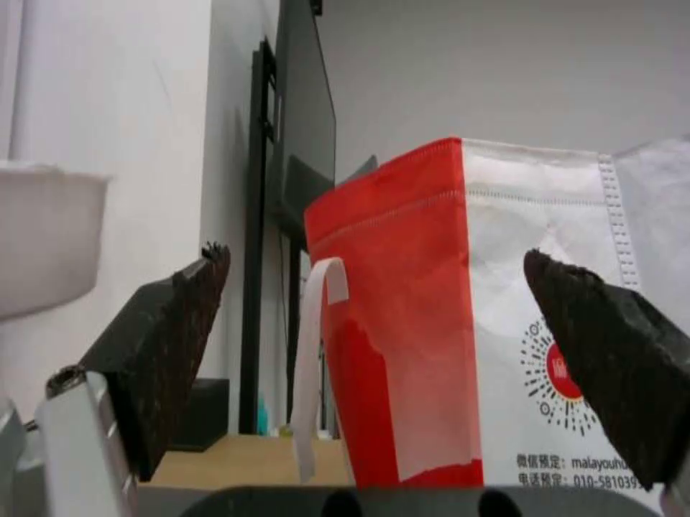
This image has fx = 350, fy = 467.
Operator: does the point at [520, 335] sit further than 8cm away from the lens
(Y/N)
Robot: Y
Operator: how far away is the point at [654, 466] from the camera in this shot
Robot: 7.5cm
Operator: I'd like the distance from the camera to the point at [402, 398].
Robot: 18.8cm
Operator: how far away is the point at [528, 450] from the point at [551, 436]
Robot: 1.2cm
Operator: Would the point at [514, 35] be farther from the viewpoint than the point at [65, 128]? (Y/N)
Robot: Y
Operator: Estimate the distance that separates the point at [402, 398] and the point at [654, 466].
Robot: 12.1cm
